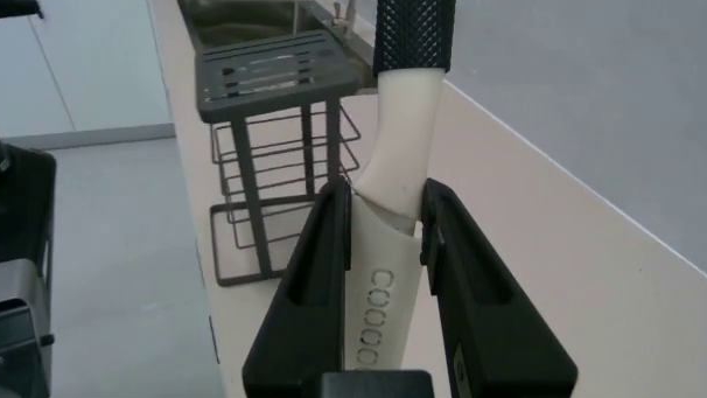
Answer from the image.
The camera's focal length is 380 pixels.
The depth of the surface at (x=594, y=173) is 60.5 cm.
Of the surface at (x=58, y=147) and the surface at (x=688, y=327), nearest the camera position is the surface at (x=688, y=327).
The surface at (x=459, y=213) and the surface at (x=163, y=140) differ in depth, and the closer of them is the surface at (x=459, y=213).
